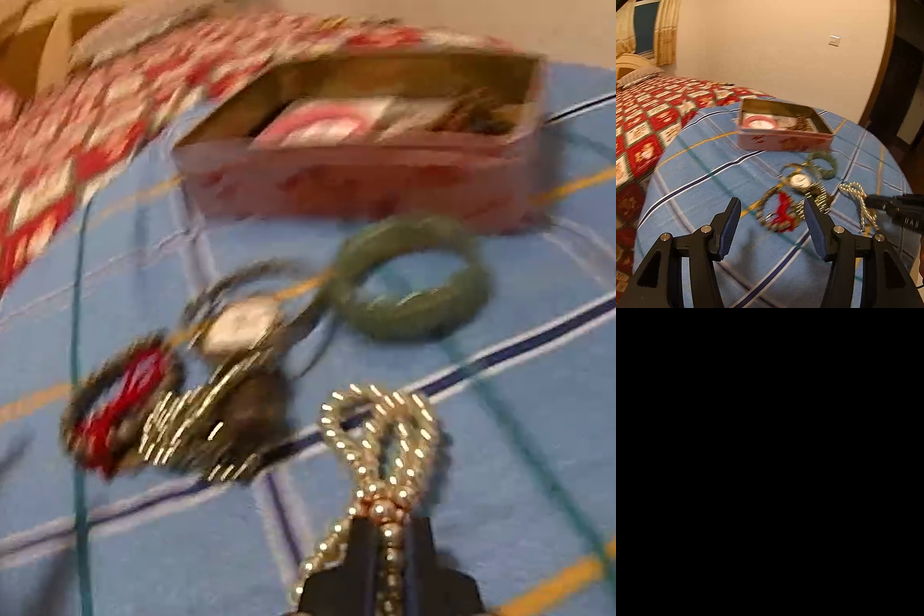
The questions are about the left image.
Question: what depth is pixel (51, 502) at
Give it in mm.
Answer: Around 161 mm

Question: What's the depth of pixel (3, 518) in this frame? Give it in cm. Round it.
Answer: Around 16 cm

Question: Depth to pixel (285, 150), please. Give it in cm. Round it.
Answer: Around 22 cm

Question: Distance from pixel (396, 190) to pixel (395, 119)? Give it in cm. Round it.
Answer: Around 12 cm

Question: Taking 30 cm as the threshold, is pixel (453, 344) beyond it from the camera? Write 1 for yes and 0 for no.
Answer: 0

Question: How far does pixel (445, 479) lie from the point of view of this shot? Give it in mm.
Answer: Around 127 mm

